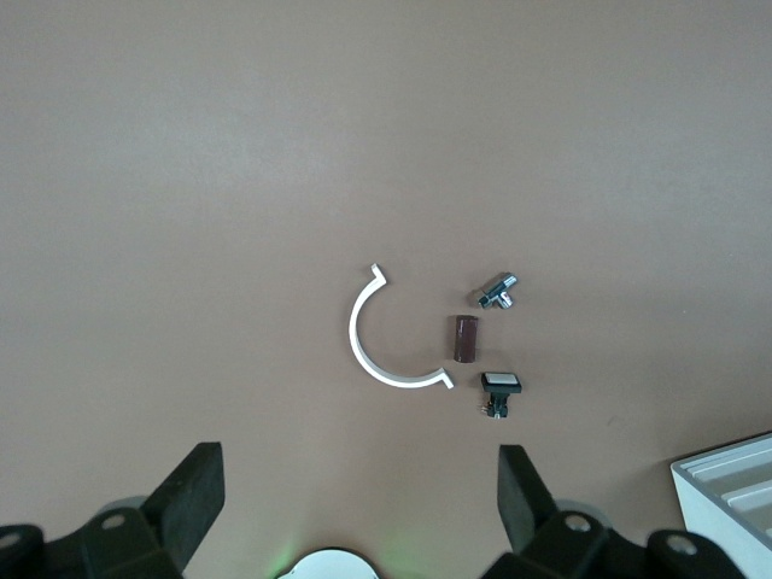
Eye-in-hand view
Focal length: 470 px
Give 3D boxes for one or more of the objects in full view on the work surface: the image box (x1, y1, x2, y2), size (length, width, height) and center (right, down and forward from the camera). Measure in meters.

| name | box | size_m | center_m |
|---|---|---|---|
| dark brown cylinder | [454, 315, 478, 363] | [0.061, 0.028, 0.025] | [0.107, 0.064, 0.640] |
| white curved plastic piece | [349, 264, 454, 388] | [0.193, 0.092, 0.020] | [0.002, 0.072, 0.644] |

